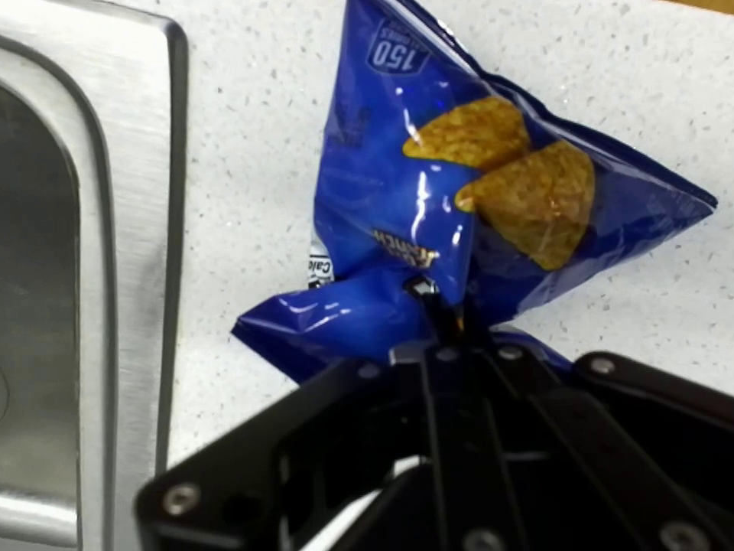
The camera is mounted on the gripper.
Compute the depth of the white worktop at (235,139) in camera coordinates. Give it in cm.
It's 23.8 centimeters away.
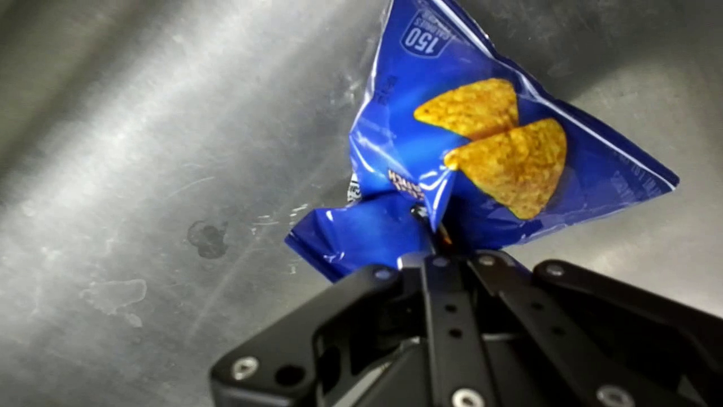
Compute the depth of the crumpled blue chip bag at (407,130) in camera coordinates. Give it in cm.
It's 14.1 centimeters away.
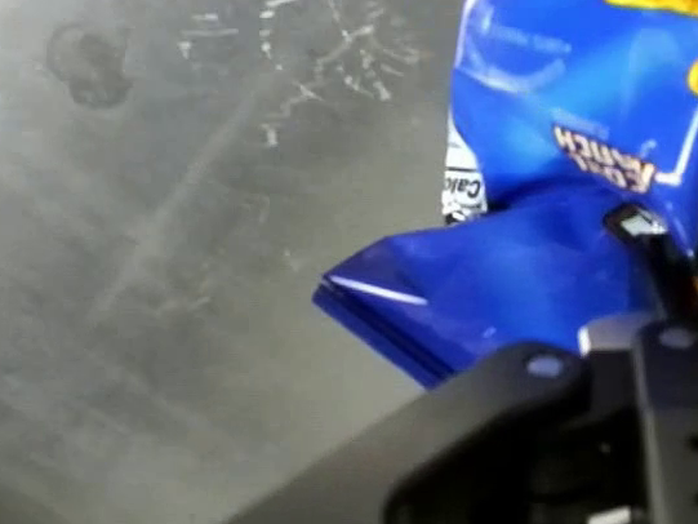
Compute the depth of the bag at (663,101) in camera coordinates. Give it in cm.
It's 13.1 centimeters away.
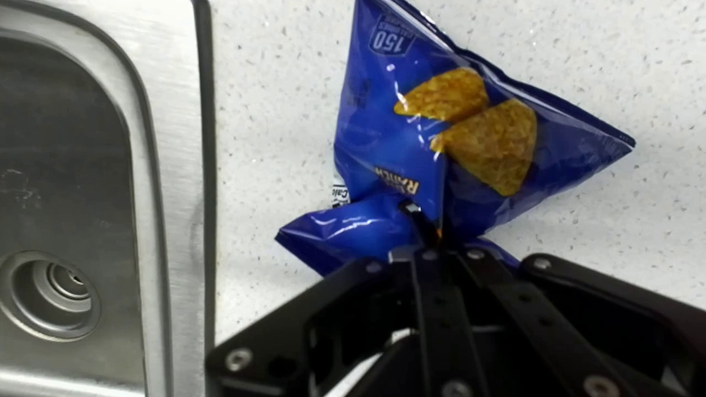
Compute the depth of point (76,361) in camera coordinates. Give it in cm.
It's 45.9 centimeters away.
